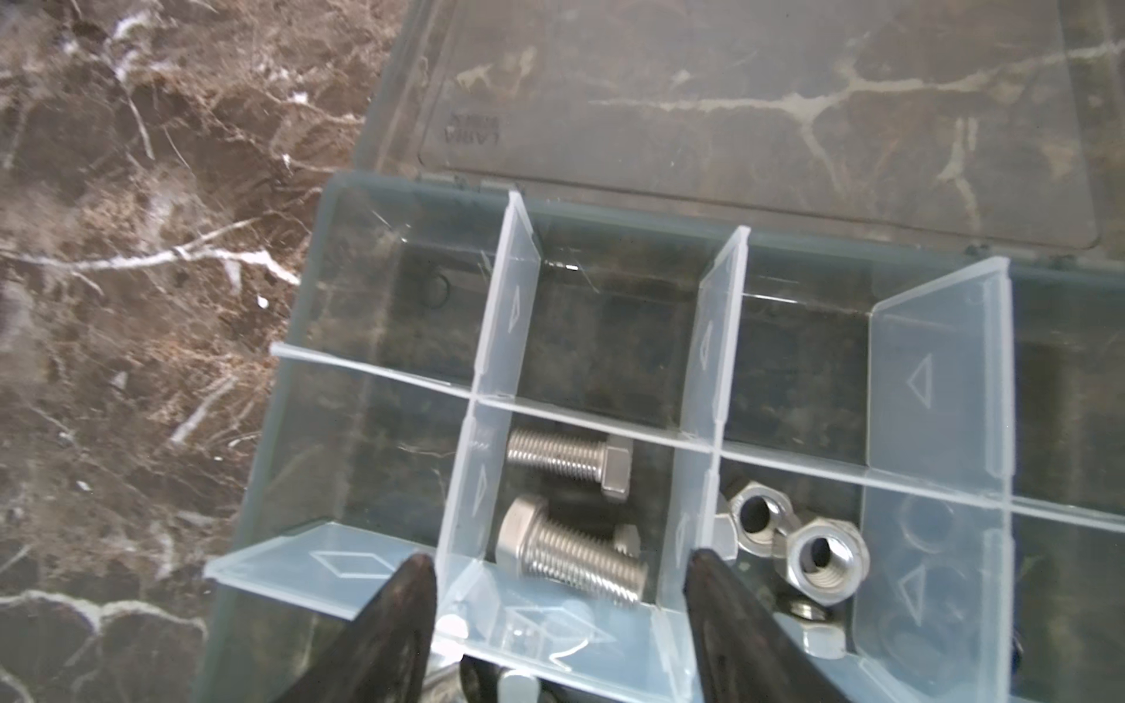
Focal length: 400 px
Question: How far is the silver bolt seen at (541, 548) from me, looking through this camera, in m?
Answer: That's 0.150 m.

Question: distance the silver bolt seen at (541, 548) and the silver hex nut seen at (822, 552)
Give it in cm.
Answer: That's roughly 9.9 cm.

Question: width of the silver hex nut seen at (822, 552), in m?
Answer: I'd put it at 0.030 m.

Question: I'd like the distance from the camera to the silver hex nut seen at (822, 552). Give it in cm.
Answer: It's 13.7 cm away.

